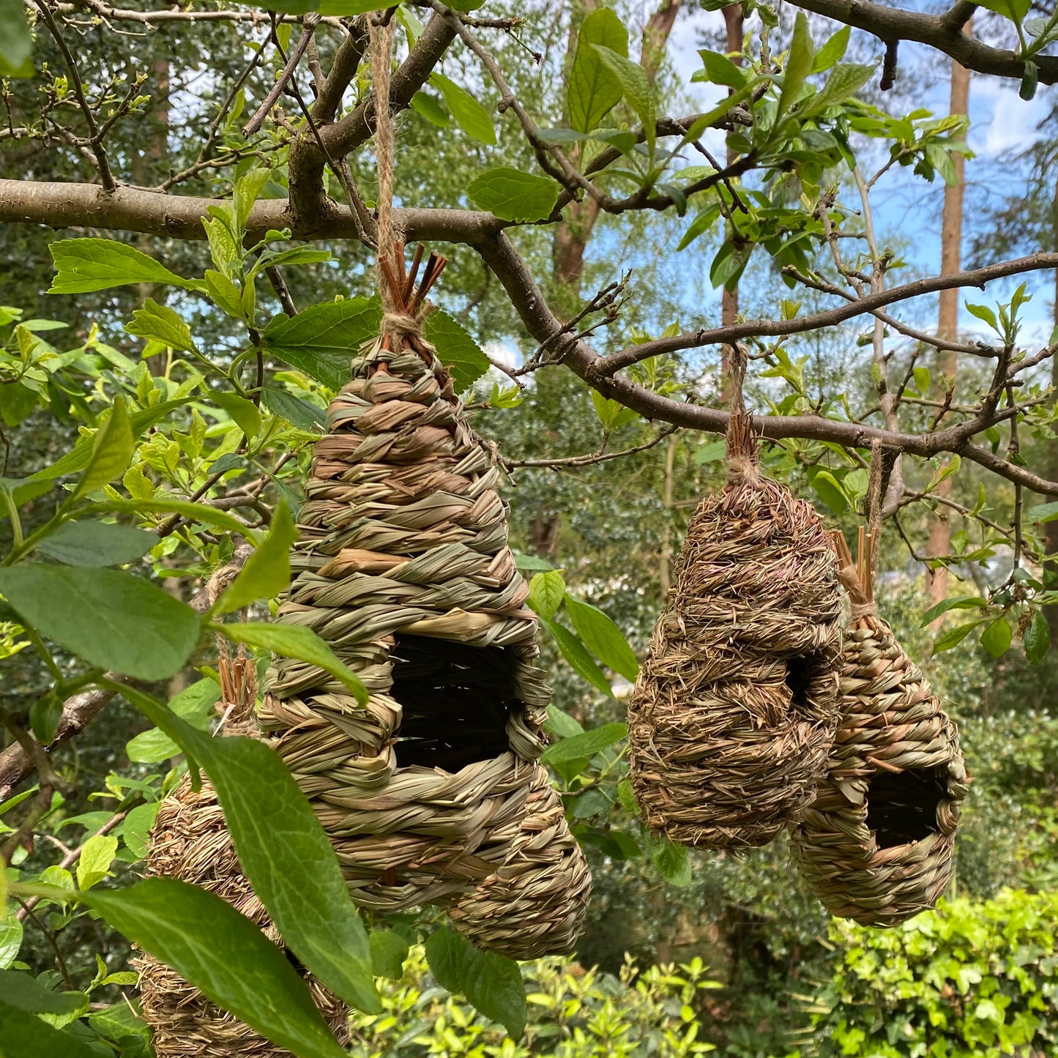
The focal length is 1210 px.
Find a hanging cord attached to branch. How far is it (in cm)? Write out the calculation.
Pixel: (390, 237)
Edge pixels: (375, 21), (425, 361)
Apparent size = √((425 - 375)² + (361 - 21)²) = 344 px
Real size ≈ 13.0 cm
Distance from the camera = focal length · real size / apparent size = 1210 · 13.0 / 344 = 45.7 cm
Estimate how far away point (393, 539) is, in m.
0.452
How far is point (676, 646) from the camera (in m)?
0.634
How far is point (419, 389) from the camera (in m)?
0.461
